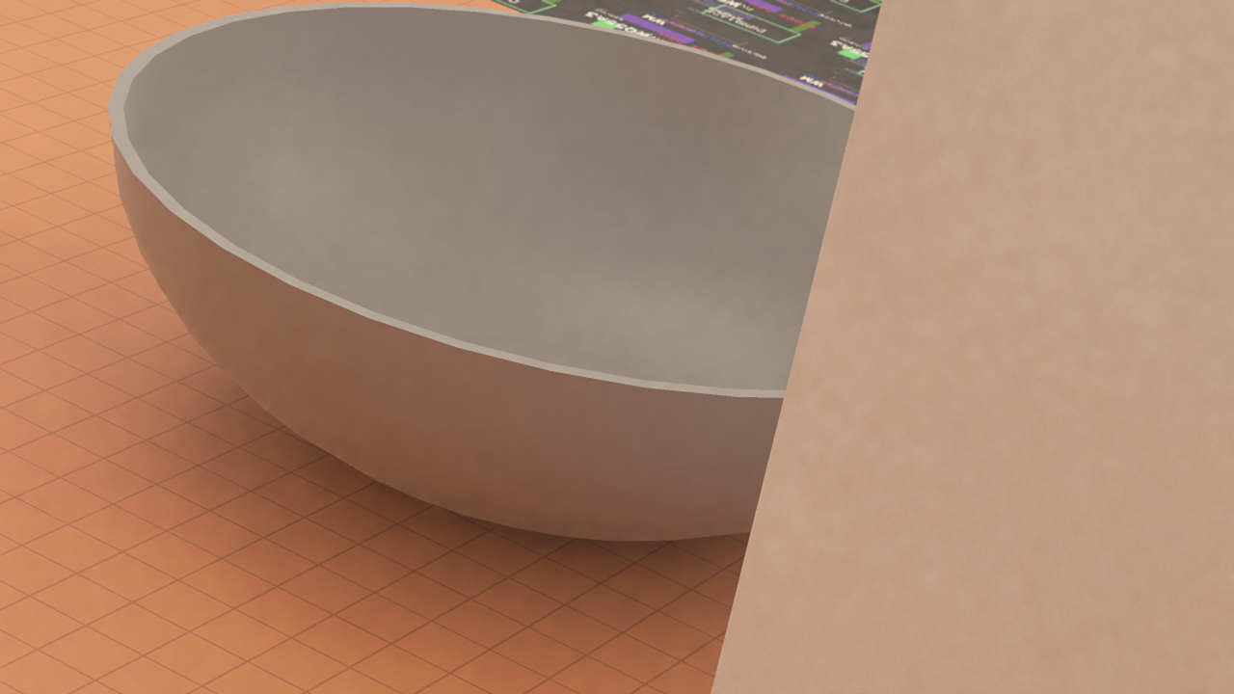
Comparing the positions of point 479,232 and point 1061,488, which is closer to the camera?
point 1061,488

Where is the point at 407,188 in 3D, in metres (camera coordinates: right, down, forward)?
(-0.045, -0.034, 0.723)

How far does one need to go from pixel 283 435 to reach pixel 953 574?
0.250 m

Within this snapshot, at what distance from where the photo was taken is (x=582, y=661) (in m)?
0.595

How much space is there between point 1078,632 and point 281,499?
247 millimetres

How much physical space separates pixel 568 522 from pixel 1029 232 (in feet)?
0.686

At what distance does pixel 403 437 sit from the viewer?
588mm

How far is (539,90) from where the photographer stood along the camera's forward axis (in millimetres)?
737

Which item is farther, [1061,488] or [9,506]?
[9,506]

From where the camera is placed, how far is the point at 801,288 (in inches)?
28.23

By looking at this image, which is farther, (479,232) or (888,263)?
(479,232)

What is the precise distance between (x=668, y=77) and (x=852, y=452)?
0.308 metres

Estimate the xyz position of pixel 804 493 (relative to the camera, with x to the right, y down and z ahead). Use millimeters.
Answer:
(25, 20, 447)

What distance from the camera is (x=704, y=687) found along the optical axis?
1.953 ft

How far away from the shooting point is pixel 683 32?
12.764 ft

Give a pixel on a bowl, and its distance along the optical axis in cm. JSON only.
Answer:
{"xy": [492, 244], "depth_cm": 72.6}

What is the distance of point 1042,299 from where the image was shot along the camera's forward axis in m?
0.410

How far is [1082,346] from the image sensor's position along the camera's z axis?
40.6 centimetres
